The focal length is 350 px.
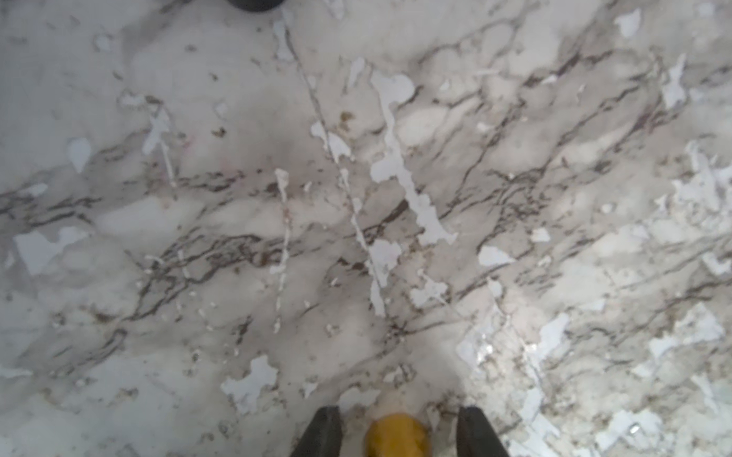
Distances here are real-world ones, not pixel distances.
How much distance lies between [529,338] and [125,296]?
4.19 inches

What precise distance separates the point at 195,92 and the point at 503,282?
89mm

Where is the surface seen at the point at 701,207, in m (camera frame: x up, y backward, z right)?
(0.005, -0.089, 0.092)

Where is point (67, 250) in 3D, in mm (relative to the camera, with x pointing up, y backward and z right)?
(-5, -93, -73)

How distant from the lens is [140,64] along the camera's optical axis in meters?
0.087

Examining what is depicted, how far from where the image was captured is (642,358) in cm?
9.5

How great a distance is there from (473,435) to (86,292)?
0.325 feet

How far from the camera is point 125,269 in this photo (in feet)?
0.307

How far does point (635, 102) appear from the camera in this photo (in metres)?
0.085

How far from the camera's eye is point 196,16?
0.085m

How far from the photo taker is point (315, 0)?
8.4cm

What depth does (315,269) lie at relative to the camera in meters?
0.093

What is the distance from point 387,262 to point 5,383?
0.102 metres

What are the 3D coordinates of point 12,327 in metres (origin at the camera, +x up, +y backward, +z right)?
(-0.023, -0.096, -0.088)

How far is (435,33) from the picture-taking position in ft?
0.276

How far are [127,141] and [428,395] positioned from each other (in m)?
0.098

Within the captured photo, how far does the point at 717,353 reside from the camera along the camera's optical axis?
9.4 centimetres

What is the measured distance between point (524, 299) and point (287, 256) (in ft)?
0.210
